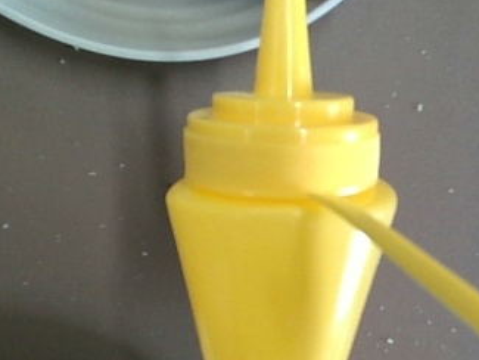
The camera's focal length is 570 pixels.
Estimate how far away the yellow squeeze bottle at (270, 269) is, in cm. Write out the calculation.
True span: about 3.6 cm
Endpoints: (177, 245), (366, 295)
Span in pixels = sqrt((366 - 177)^2 + (295 - 245)^2) = 196 px
Depth = focal length * true span / span in pixels = 570 * 3.6 / 196 = 10.5 cm
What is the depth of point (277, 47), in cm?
11.3
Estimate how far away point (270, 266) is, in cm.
9.5
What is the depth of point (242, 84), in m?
0.231
